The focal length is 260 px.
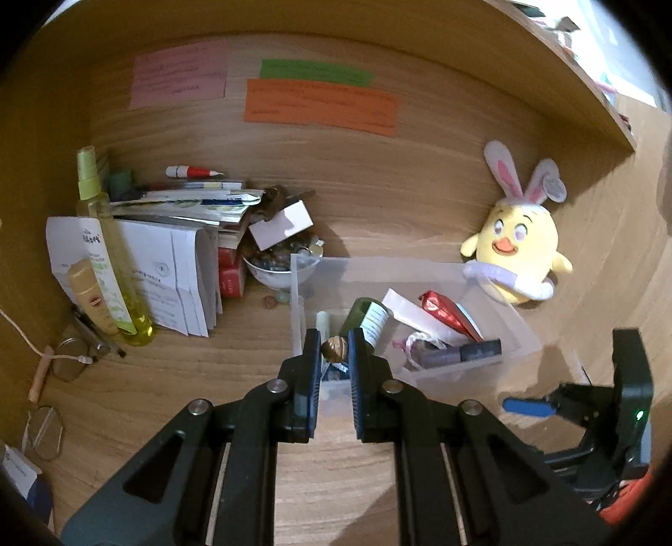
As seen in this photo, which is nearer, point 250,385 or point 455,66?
point 250,385

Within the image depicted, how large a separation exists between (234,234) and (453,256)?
40.1 cm

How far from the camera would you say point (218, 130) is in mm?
280

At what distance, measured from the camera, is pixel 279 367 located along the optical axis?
249mm

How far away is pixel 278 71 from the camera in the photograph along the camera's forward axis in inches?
9.86

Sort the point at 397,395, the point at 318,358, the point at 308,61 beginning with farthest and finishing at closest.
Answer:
the point at 308,61 → the point at 318,358 → the point at 397,395

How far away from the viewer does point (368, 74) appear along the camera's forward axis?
0.886 feet

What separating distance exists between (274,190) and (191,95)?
0.602 feet

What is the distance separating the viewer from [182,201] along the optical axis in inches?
8.96

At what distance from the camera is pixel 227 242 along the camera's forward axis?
10.42 inches

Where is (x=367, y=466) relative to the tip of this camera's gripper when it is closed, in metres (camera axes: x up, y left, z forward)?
(-0.131, -0.027, 0.042)

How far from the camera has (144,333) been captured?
231 mm

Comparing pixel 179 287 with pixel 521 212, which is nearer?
pixel 179 287

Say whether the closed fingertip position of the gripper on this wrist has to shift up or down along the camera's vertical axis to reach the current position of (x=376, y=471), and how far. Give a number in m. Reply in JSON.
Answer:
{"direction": "down", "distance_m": 0.135}

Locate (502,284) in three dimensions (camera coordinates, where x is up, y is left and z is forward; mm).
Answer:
(-20, -253, 333)

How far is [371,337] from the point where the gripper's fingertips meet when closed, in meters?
0.122

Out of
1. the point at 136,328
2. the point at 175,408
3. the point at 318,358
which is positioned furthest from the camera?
the point at 136,328

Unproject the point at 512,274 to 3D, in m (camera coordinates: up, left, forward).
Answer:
(-0.005, -0.262, 0.318)

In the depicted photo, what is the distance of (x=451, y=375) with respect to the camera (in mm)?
189

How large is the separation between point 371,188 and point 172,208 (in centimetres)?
27.3

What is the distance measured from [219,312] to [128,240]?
0.144 m

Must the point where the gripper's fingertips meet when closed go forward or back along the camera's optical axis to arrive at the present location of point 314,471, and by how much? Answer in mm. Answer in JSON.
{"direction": "forward", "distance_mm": 35}

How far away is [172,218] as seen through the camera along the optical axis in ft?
0.675

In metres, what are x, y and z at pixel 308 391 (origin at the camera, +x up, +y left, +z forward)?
(-0.039, 0.009, 0.077)

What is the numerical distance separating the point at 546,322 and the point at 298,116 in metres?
0.535

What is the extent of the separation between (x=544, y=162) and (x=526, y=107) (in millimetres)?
108

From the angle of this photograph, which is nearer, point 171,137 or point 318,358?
point 318,358
